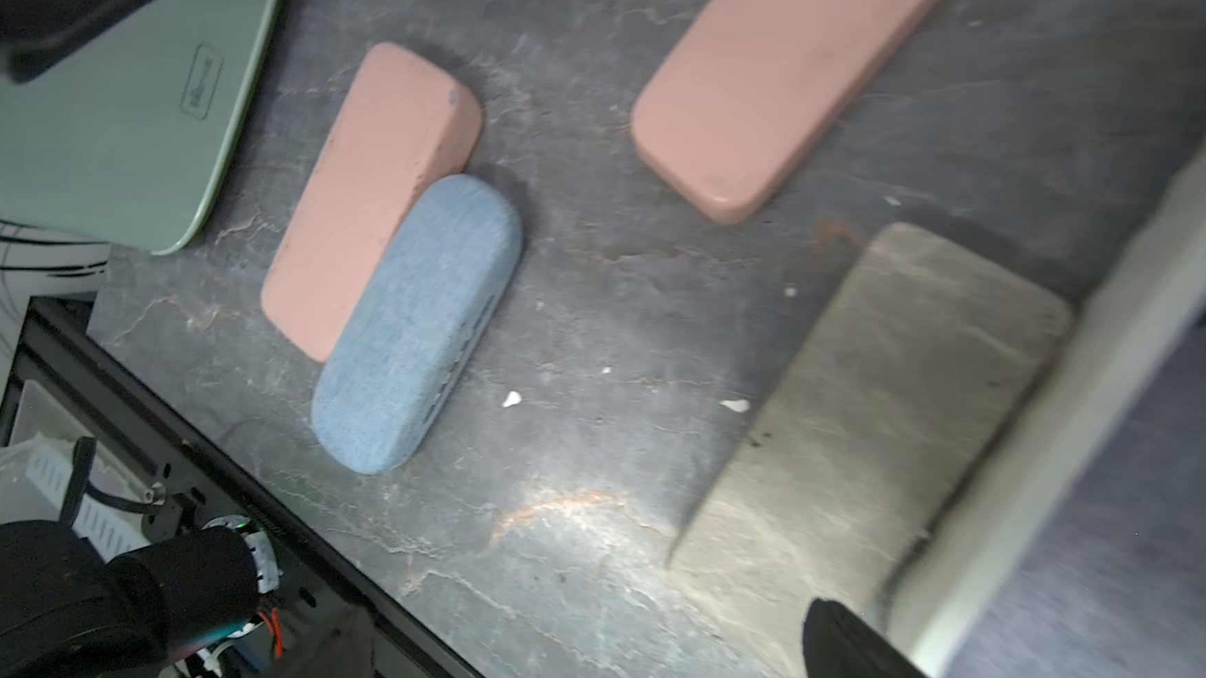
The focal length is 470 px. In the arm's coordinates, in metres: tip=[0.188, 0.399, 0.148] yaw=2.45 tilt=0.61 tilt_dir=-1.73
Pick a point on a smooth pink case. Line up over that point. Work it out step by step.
Smooth pink case: at (405, 129)
Where the gripper would land: (685, 493)
Gap right in the image ~ -0.140 m
Gap up in the image ~ 0.172 m
Image right, in the arm's axes = (cos(yaw), sin(yaw)) = (cos(2.45), sin(2.45)) = (-0.770, 0.638)
Image up, in the arm's axes = (-sin(yaw), cos(yaw)) = (-0.638, -0.770)
Move = gap right * image right + gap up * image up = -0.140 * (-0.770, 0.638) + 0.172 * (-0.638, -0.770) = (-0.002, -0.222) m
New position = tip + move = (0.188, 0.399) + (-0.002, -0.222) = (0.186, 0.177) m
Distance to move = sqrt((-0.002)**2 + (-0.222)**2) = 0.222 m
Lined up to begin with (within 0.02 m)? 0.222 >= 0.02, so no
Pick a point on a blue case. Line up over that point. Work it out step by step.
Blue case: at (433, 293)
Where the gripper would land: (685, 493)
Gap right in the image ~ -0.116 m
Gap up in the image ~ 0.090 m
Image right, in the arm's axes = (cos(yaw), sin(yaw)) = (cos(2.45), sin(2.45)) = (-0.770, 0.638)
Image up, in the arm's axes = (-sin(yaw), cos(yaw)) = (-0.638, -0.770)
Move = gap right * image right + gap up * image up = -0.116 * (-0.770, 0.638) + 0.090 * (-0.638, -0.770) = (0.032, -0.143) m
New position = tip + move = (0.188, 0.399) + (0.032, -0.143) = (0.220, 0.256) m
Distance to move = sqrt(0.032**2 + (-0.143)**2) = 0.147 m
Lined up to begin with (within 0.02 m)? 0.147 >= 0.02, so no
